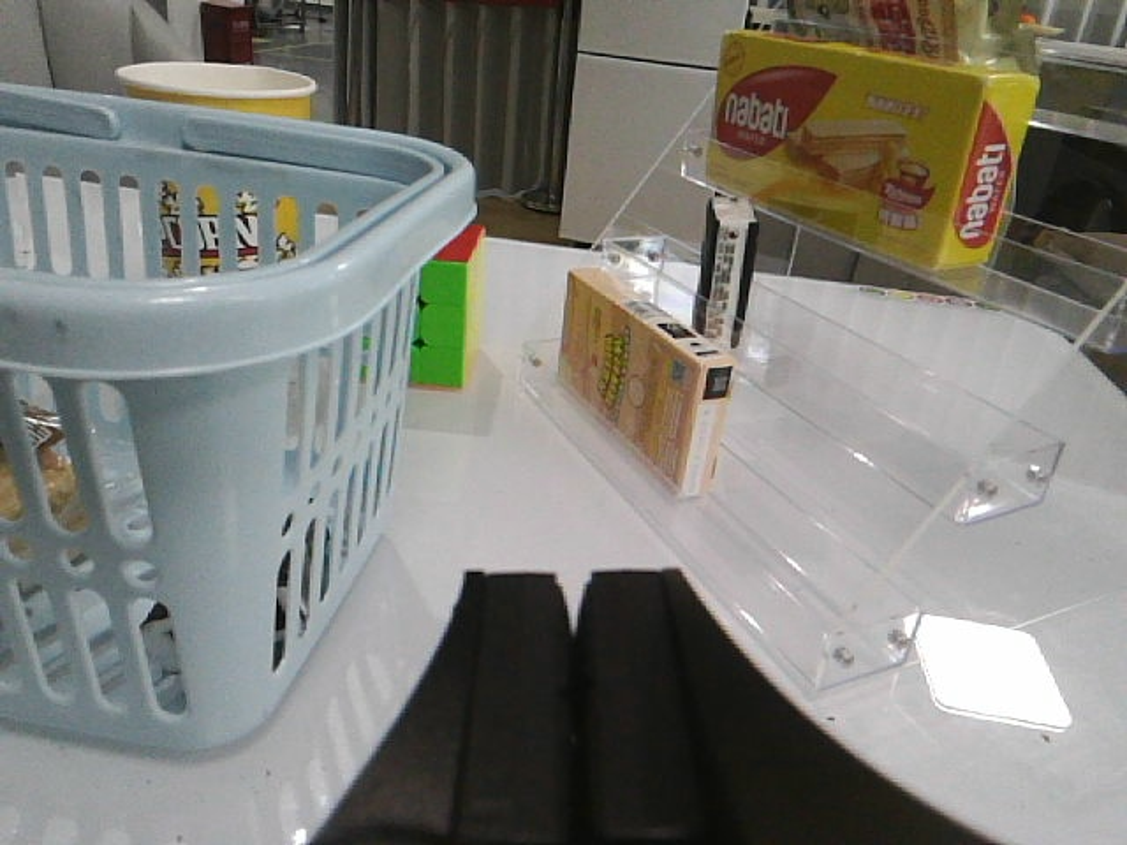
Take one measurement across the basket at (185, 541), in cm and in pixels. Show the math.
Actual size ≈ 26.3 cm
Opposite edges: (170, 749), (240, 114)
Apparent size = sqrt((240 - 170)^2 + (749 - 114)^2) = 639 px
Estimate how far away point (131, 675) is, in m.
0.28
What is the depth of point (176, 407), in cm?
21.7
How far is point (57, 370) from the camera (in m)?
0.19
